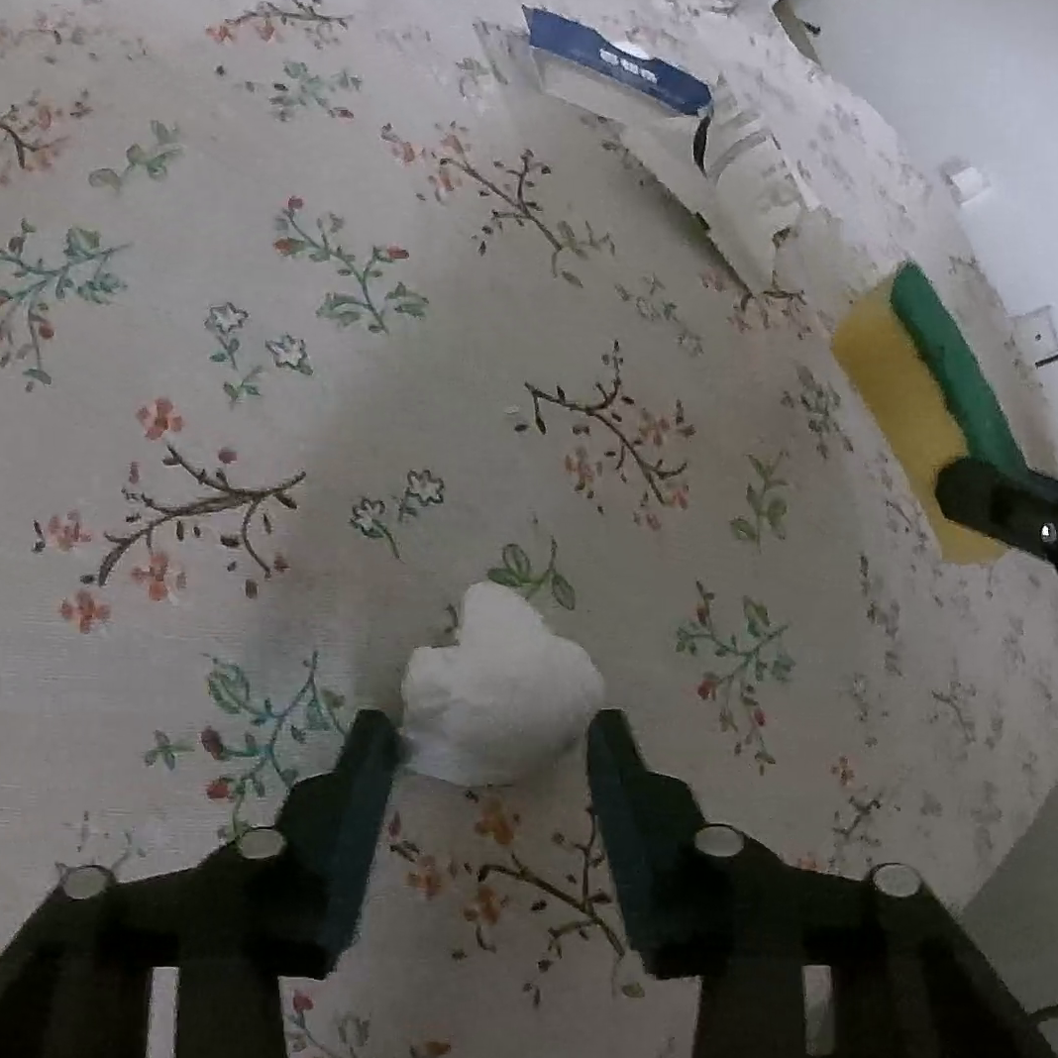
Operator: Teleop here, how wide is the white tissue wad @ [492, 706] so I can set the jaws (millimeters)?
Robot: 32
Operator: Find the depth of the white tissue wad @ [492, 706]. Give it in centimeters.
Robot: 10.5
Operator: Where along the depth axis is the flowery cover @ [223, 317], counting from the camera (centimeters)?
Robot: 12.4
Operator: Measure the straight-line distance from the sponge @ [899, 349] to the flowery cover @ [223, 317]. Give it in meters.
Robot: 0.172
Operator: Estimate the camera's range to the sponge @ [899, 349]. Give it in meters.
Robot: 0.131
